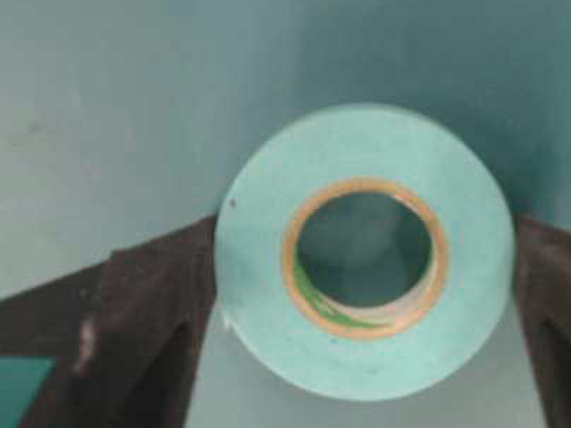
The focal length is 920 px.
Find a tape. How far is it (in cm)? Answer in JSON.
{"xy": [339, 349], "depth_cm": 16.6}
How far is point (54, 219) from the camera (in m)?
0.174
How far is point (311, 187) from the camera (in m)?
0.161
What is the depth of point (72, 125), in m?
0.170
